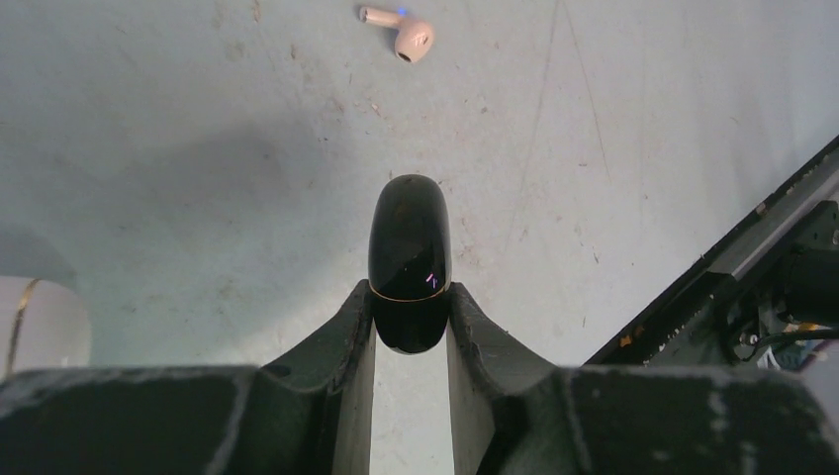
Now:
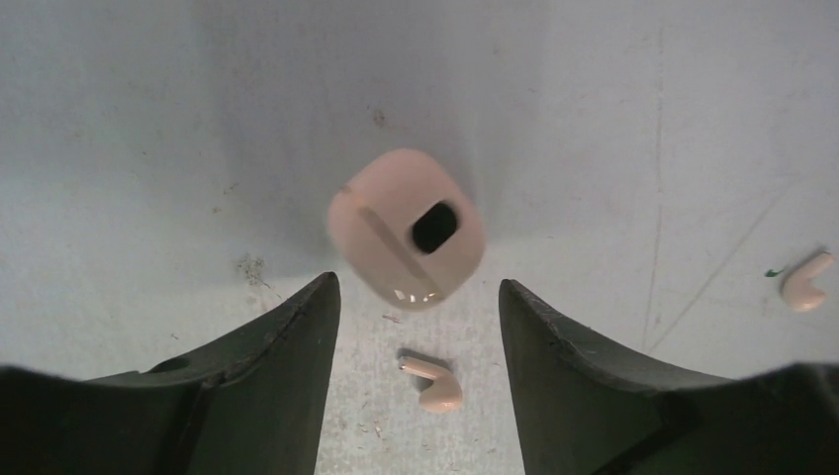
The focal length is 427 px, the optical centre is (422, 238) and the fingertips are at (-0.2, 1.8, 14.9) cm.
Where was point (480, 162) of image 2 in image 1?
out of view
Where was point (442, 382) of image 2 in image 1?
[405, 24]
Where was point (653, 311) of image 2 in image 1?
out of view
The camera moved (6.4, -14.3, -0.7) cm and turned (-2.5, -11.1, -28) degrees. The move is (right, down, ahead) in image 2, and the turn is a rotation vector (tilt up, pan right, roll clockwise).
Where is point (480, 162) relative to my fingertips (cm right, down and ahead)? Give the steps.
In image 1: out of view, so can't triangulate
Estimated depth ≈ 15.8 cm
Right of the camera = (x - centre x) · depth / focal length = (480 - 422) · 15.8 / 427 = 2.1 cm
Down from the camera = (y - centre y) · depth / focal length = (162 - 238) · 15.8 / 427 = -2.8 cm
From the fingertips = (right, down, depth) - fingertips = (2.1, -2.8, 15.8) - (-0.2, 1.8, 14.9) = (2.3, -4.6, 0.9) cm
Would closing now pinch that exact spot? no
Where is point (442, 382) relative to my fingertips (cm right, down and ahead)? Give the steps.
In image 1: (405, 24)
Lens distortion: small
Corrected for the turn = (405, 24) rotated by (2.5, 11.1, 28) degrees = (600, 31)
Shift in y = 31 - 382 = -351 px
Pixels from centre = 31 - 238 = -207 px
Depth = (focal length · move down - pixels from centre · move ahead) / shift = (427 · (-14.3) - (-207) · (-0.7)) / (-351) = (-6106.1 - 144.9) / (-351) = -6251 / (-351) = 17.8 cm
Right of the camera = (x - centre x) · depth / focal length = (442 - 422) · 17.8 / 427 = 0.8 cm
Down from the camera = (y - centre y) · depth / focal length = (382 - 238) · 17.8 / 427 = 6.0 cm
From the fingertips = (right, down, depth) - fingertips = (0.8, 6.0, 17.8) - (-0.2, 1.8, 14.9) = (1.0, 4.2, 2.9) cm
Would closing now pinch that exact spot? no
